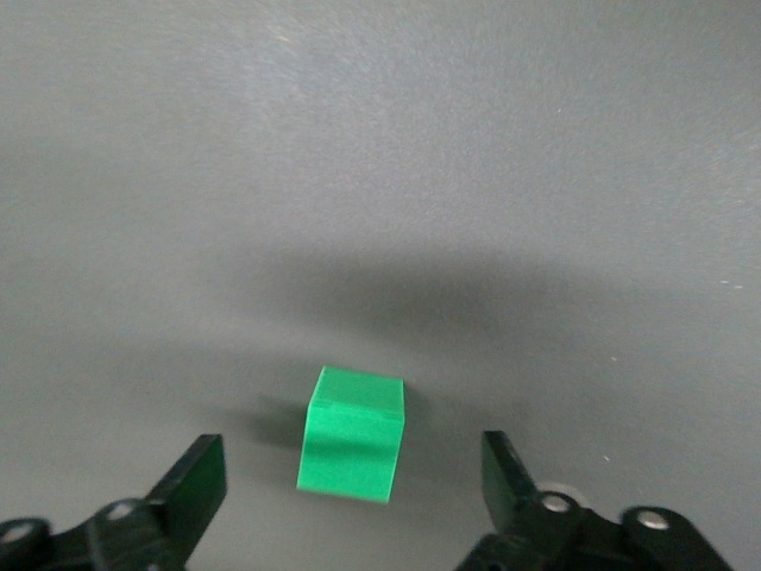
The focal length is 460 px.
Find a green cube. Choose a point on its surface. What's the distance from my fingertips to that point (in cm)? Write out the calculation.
Where the fingertips would meet: pixel (355, 464), depth ≈ 16.4 cm
Green cube: pixel (350, 433), depth ≈ 16.2 cm
Ahead = object depth − fingertip depth = 16.2 − 16.4 = -0.2 cm
Right of the fingertips ≈ -0.2 cm
Down from the fingertips ≈ -1.2 cm
Total distance = √(ahead² + right² + down²) = √((-0.2)² + (-0.2)² + (-1.2)²) = 1.2 cm
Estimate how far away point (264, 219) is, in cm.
17.8
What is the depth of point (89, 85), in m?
0.17
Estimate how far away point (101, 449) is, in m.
0.20
